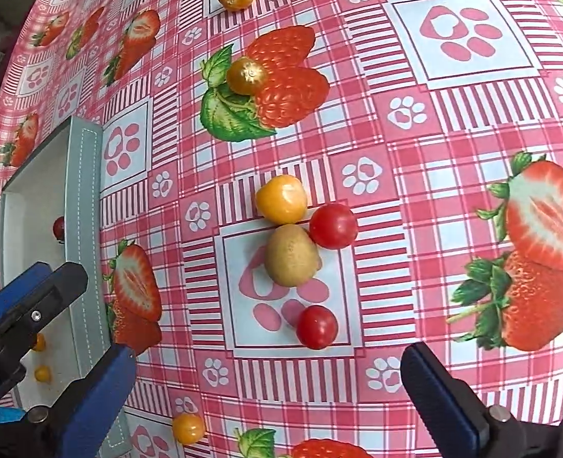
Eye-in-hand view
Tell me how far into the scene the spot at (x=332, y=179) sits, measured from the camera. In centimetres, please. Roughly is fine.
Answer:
~15 cm
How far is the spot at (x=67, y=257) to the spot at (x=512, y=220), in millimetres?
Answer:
~272 mm
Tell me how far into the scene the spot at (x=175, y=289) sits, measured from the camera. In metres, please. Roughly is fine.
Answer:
~0.19 m
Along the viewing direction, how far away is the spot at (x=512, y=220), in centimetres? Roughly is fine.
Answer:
~11 cm
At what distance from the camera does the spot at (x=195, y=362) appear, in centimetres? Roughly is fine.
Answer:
~18 cm
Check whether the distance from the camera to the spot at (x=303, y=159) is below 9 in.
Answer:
yes
